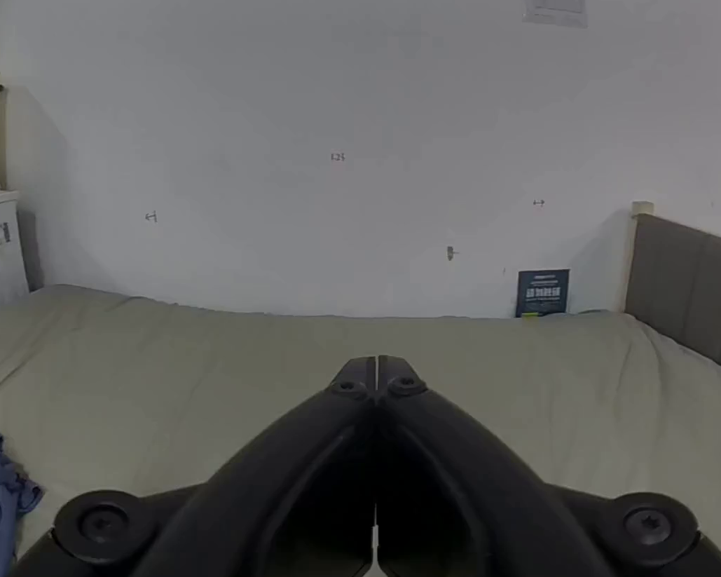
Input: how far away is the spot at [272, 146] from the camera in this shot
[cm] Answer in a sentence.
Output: The spot at [272, 146] appears at a camera distance of 111.2 centimetres.
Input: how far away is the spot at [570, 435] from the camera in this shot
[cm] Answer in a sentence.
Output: The spot at [570, 435] appears at a camera distance of 62.6 centimetres.
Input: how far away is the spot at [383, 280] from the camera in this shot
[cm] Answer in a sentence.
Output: The spot at [383, 280] appears at a camera distance of 121.6 centimetres.
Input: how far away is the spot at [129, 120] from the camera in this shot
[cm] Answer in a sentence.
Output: The spot at [129, 120] appears at a camera distance of 111.4 centimetres.
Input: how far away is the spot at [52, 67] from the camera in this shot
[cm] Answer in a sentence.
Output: The spot at [52, 67] appears at a camera distance of 106.2 centimetres.
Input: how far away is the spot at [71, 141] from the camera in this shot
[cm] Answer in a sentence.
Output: The spot at [71, 141] appears at a camera distance of 115.2 centimetres.
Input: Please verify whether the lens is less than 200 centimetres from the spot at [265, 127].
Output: Yes.
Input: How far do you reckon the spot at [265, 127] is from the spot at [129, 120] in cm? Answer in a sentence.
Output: The estimated distance from the spot at [129, 120] to the spot at [265, 127] is 50.5 centimetres.
